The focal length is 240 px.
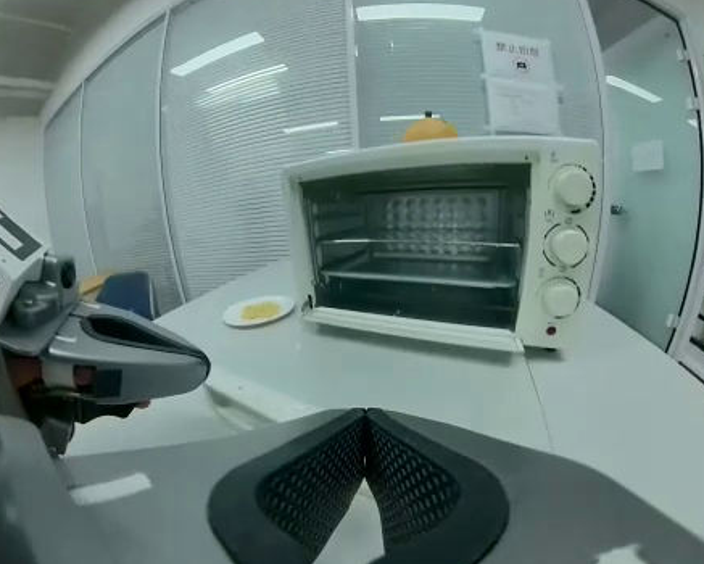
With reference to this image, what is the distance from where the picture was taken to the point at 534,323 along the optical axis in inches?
9.74

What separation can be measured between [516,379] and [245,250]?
3.859 ft

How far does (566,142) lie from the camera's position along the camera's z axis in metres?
0.178

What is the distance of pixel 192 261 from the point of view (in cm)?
122.4

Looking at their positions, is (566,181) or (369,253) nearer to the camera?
(566,181)

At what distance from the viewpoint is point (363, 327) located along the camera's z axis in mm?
348

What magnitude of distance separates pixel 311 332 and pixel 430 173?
30.6 centimetres

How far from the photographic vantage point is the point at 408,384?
0.256m

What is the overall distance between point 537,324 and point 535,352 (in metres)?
0.059

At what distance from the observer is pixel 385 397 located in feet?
0.790

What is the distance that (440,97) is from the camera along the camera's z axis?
2.551 ft

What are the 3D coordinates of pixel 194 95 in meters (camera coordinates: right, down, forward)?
(-0.806, -0.943, 0.947)

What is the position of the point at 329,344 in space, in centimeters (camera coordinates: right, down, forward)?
(-3.5, 9.4, 35.9)

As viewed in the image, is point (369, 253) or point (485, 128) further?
point (485, 128)

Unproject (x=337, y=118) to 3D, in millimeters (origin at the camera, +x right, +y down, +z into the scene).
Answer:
(-65, -657, 878)

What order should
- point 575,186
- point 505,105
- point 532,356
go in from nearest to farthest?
1. point 575,186
2. point 532,356
3. point 505,105

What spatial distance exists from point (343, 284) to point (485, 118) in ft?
2.927

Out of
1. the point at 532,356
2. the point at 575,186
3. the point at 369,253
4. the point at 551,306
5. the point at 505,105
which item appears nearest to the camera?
the point at 575,186

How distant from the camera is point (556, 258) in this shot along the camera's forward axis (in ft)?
0.702

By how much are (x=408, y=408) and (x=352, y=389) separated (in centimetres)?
6.9

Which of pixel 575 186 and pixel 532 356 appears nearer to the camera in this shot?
pixel 575 186

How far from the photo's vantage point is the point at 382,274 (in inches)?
14.32

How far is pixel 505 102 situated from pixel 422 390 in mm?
1071
